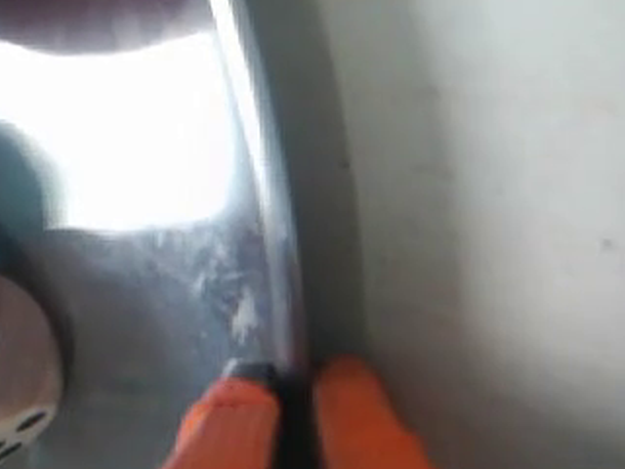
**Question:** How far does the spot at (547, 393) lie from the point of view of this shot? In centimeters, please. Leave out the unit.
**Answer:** 10

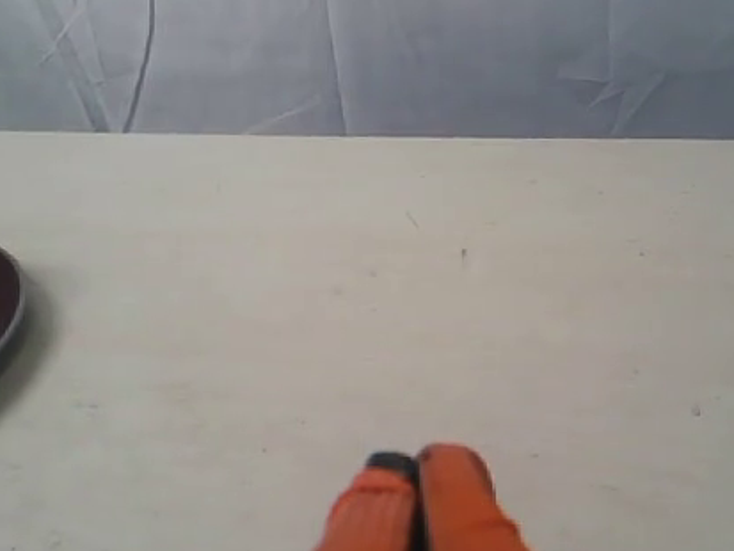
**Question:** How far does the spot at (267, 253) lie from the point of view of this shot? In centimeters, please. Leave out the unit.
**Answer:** 56

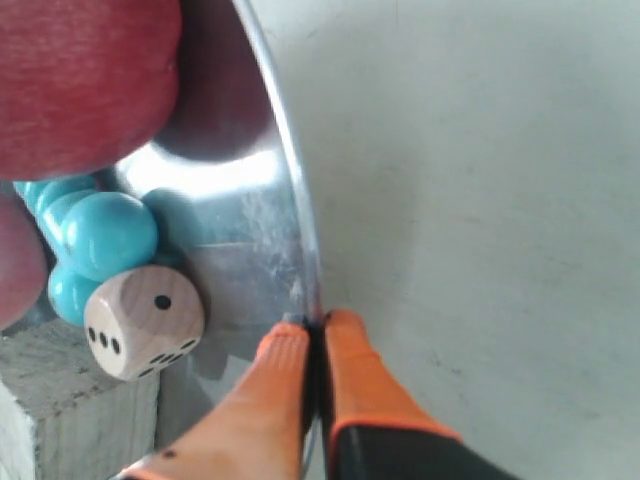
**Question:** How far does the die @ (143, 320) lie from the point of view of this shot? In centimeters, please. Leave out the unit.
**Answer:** 15

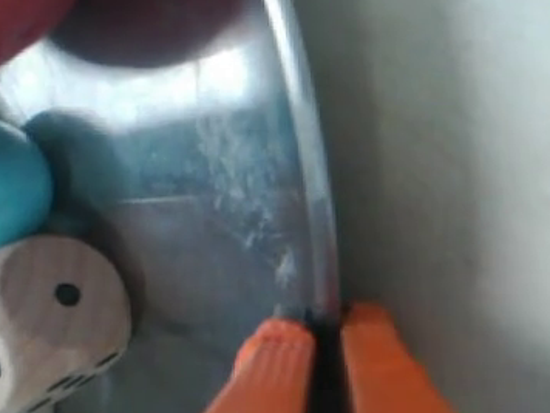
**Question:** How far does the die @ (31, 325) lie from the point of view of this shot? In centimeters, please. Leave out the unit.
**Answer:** 15

